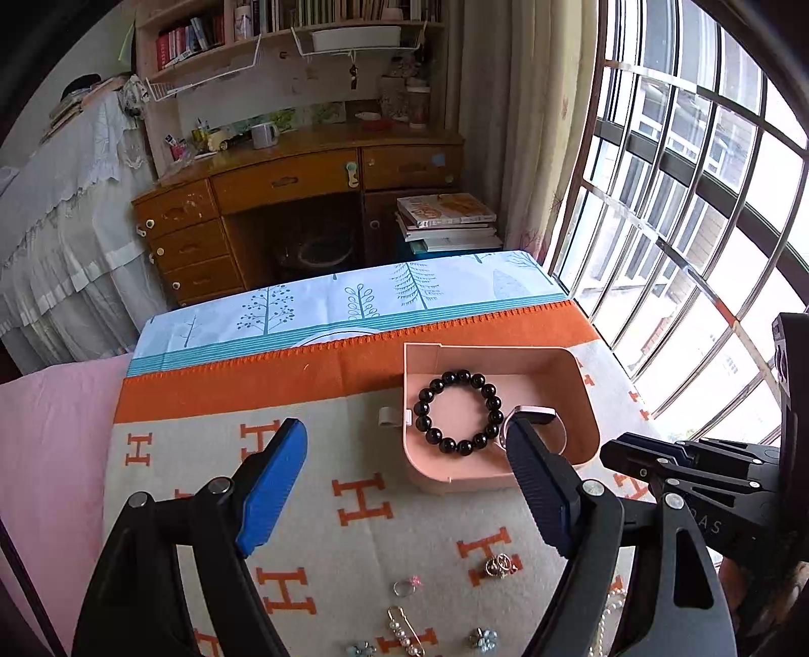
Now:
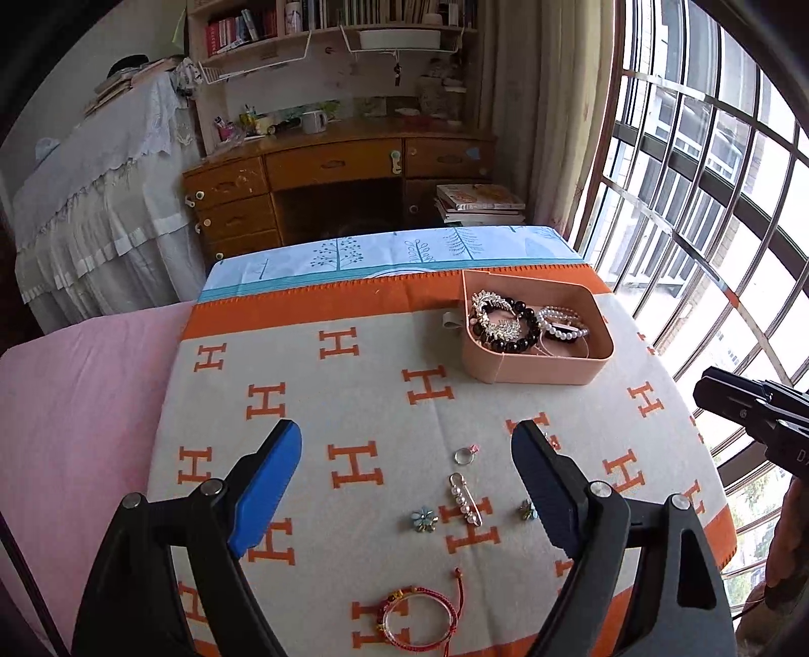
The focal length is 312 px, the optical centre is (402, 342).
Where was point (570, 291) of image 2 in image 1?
[546, 357]
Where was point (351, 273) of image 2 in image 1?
[279, 339]
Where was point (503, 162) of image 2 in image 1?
[471, 168]
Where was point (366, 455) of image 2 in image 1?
[296, 583]
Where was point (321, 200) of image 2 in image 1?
[280, 218]
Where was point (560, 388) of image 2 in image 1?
hidden
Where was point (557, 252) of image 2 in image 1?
[533, 287]
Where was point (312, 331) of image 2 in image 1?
[234, 424]
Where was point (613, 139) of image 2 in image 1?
[594, 138]
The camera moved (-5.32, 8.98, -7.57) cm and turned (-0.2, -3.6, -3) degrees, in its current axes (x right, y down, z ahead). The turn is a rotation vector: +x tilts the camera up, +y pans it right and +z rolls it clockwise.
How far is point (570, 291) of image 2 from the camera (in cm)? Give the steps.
Match in image 1: (546, 357)
Lens distortion: too large to triangulate
Depth ≈ 36.8 cm
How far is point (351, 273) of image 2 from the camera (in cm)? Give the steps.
Match in image 1: (279, 339)
Lens distortion: small
Without the rotation = (279, 339) rotated by (0.2, 3.6, 3) degrees = (301, 332)
Parallax in y = 332 - 273 = 59 px
Pixels from centre = 332 - 342 = -10 px
Depth = (focal length * move down - pixels from centre * move ahead) / parallax = (312 * 8.98 - (-10) * (-7.57)) / 59 = (2801.76 - 75.7) / 59 = 2726.06 / 59 = 46.2 cm
